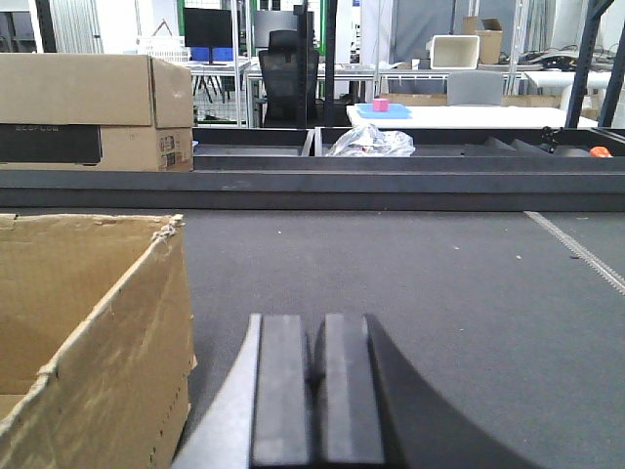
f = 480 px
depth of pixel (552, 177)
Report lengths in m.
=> about 0.935 m
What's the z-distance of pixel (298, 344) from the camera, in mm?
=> about 99 mm
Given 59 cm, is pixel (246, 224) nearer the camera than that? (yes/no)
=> no
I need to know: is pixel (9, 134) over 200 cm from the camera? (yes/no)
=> no
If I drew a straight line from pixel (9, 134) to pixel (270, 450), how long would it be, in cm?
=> about 105.2 cm
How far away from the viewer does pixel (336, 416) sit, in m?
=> about 0.082 m
